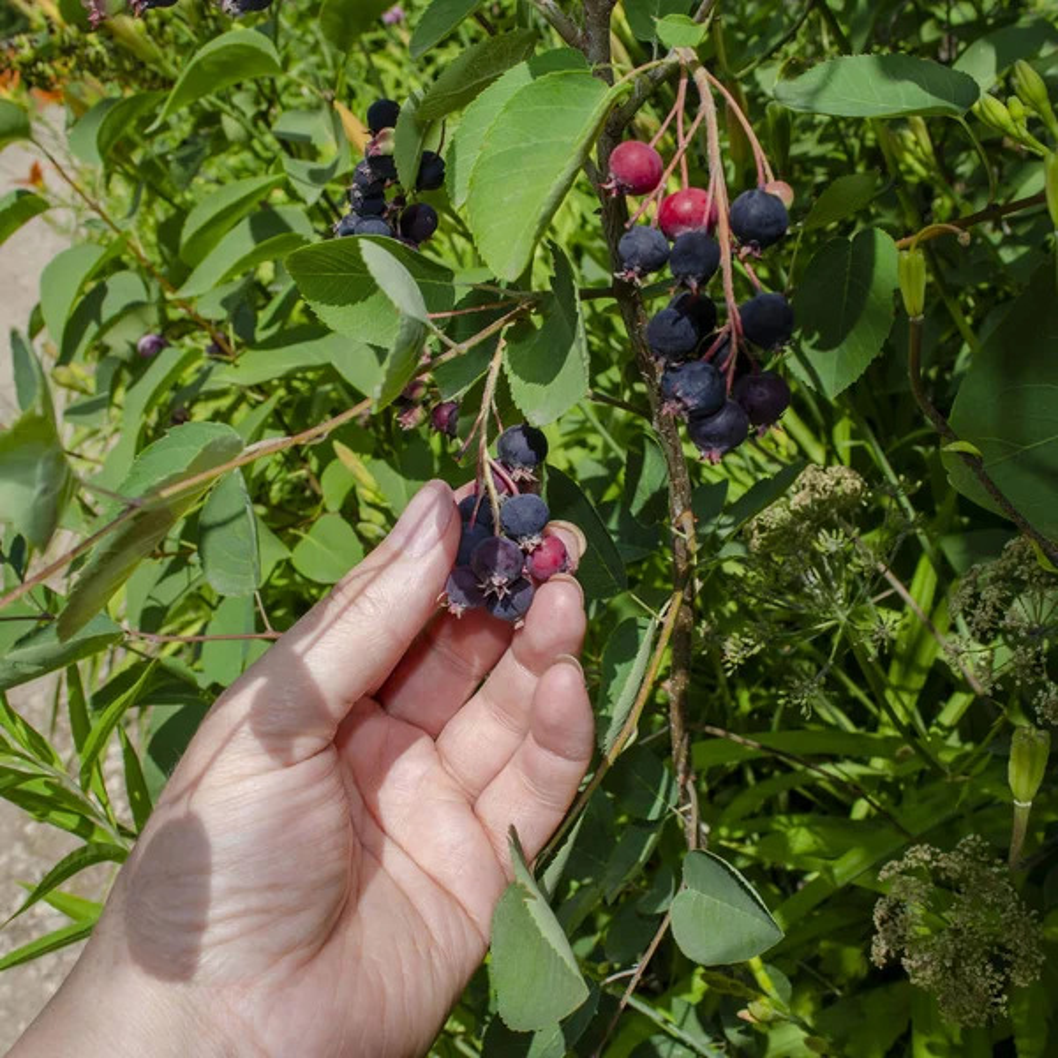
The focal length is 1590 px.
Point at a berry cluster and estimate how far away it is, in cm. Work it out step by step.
Location: (693, 314)
Opposite edges: (651, 145), (739, 441)
Span in pixels = sqrt((739 - 651)**2 + (441 - 145)**2) = 309 px
Actual span ~ 6.3 cm
Distance from the camera = focal length * actual span / span in pixels = 1590 * 6.3 / 309 = 32.4 cm
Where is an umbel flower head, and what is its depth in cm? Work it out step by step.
Location: (958, 930)
Opposite edges: (907, 852), (1005, 1011)
Span in pixels = sqrt((1005 - 907)**2 + (1011 - 852)**2) = 187 px
Actual span ~ 4.8 cm
Distance from the camera = focal length * actual span / span in pixels = 1590 * 4.8 / 187 = 40.8 cm
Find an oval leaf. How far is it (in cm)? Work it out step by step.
Location: (720, 914)
Opposite edges: (685, 859), (750, 958)
Span in pixels = sqrt((750 - 685)**2 + (958 - 859)**2) = 118 px
Actual span ~ 2.7 cm
Distance from the camera = focal length * actual span / span in pixels = 1590 * 2.7 / 118 = 36.4 cm
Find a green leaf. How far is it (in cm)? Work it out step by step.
Location: (152, 514)
Opposite edges: (60, 633), (214, 424)
Span in pixels = sqrt((214 - 60)**2 + (633 - 424)**2) = 260 px
Actual span ~ 5.0 cm
Distance from the camera = focal length * actual span / span in pixels = 1590 * 5.0 / 260 = 30.6 cm
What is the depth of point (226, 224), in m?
0.52
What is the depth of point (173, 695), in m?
0.50
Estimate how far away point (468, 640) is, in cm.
46.6
